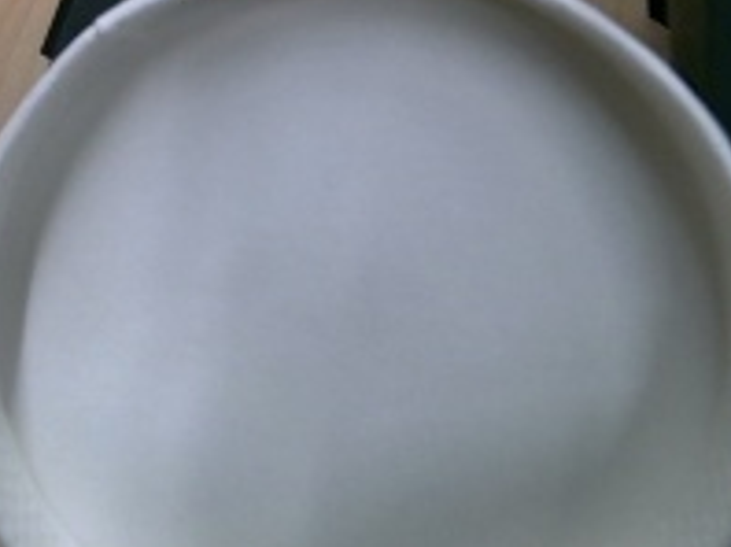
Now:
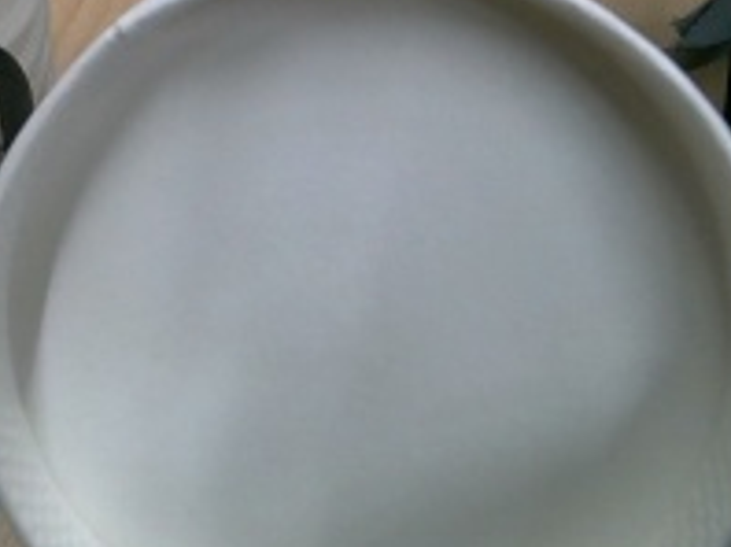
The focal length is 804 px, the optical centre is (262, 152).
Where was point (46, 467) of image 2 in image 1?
moved
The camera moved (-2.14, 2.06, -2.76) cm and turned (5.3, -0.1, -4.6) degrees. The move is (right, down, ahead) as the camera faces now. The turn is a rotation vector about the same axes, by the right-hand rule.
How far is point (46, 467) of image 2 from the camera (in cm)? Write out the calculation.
Same point in image 1: it moved, so can't triangulate
Estimated depth: about 7.6 cm
